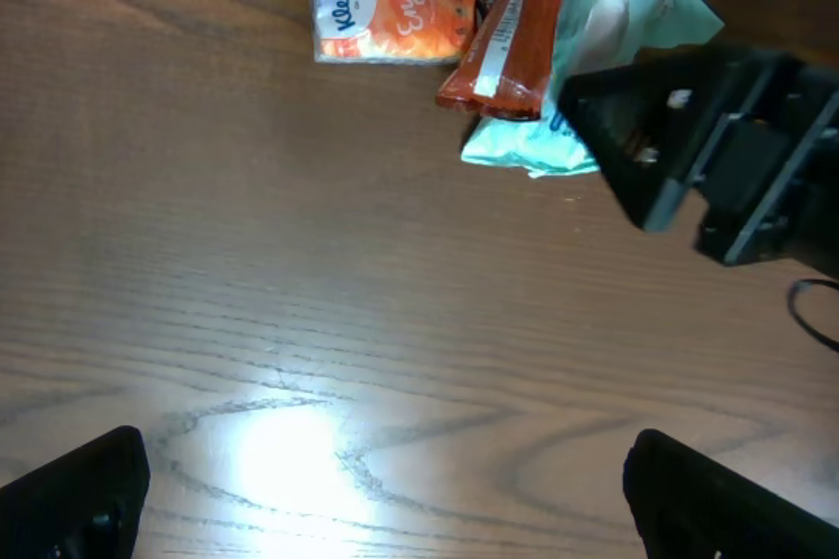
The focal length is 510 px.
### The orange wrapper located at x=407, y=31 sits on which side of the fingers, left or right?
right

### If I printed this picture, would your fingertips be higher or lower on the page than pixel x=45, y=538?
higher

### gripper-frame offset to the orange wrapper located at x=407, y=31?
right: 0.011 meters, up: 0.073 meters, forward: 0.177 meters

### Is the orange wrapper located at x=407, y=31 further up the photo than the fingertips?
yes

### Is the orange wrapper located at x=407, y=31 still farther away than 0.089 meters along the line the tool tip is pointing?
yes

